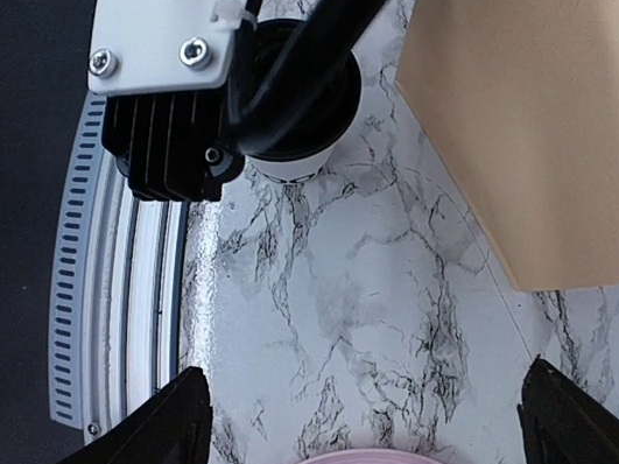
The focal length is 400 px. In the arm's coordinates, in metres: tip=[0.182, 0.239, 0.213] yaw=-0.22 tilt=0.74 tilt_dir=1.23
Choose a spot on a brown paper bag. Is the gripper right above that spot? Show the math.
Brown paper bag: pixel (571, 76)
Where the gripper would land: (336, 332)
Offset right in the image ≈ 0.093 m
Offset up in the image ≈ 0.112 m
Image right, in the arm's axes = (cos(yaw), sin(yaw)) = (cos(-0.22), sin(-0.22)) = (0.976, -0.218)
Image up, in the arm's axes = (-sin(yaw), cos(yaw)) = (0.218, 0.976)
Move = offset right × image right + offset up × image up = 0.093 × (0.976, -0.218) + 0.112 × (0.218, 0.976) = (0.115, 0.089) m
New position = tip + move = (0.182, 0.239) + (0.115, 0.089) = (0.297, 0.328) m
Distance to move = √(0.115² + 0.089²) = 0.145 m
Lined up (within 0.02 m)? 0.145 ≥ 0.02, so no
